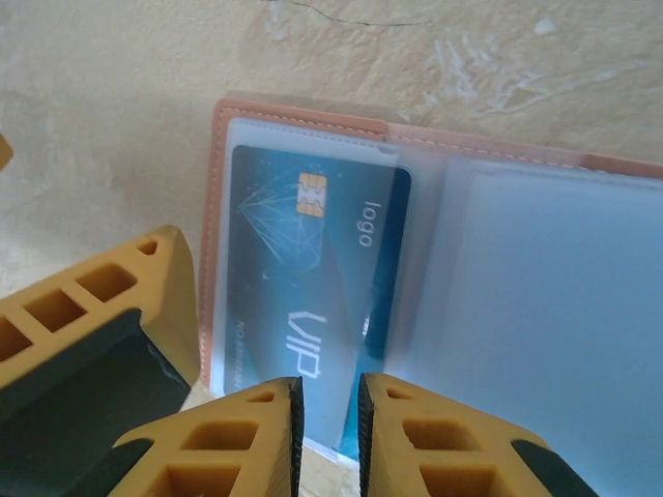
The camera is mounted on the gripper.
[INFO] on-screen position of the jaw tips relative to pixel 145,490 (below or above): above
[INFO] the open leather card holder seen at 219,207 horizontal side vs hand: left
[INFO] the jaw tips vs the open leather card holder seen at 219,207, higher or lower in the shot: lower
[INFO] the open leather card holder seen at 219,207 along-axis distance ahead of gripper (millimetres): 62
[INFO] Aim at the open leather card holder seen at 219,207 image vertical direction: up
